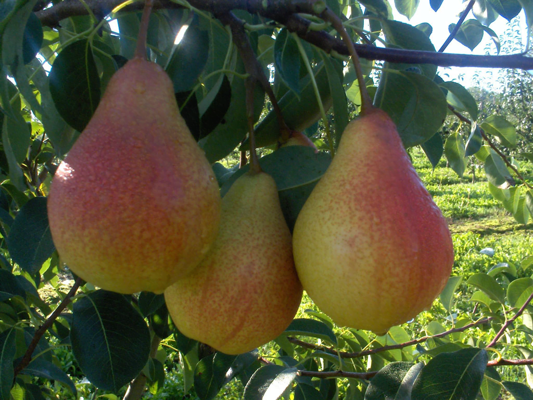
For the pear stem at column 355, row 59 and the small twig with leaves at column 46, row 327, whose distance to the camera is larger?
It's the small twig with leaves.

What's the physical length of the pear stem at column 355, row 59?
I make the pear stem at column 355, row 59 about 4.8 centimeters.

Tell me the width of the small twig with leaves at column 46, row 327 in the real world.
That'd be about 0.4 centimeters.

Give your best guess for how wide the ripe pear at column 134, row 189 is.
Approximately 6.6 centimeters.

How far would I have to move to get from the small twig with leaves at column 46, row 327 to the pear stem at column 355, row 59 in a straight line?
Roughly 22.6 centimeters in a straight line.

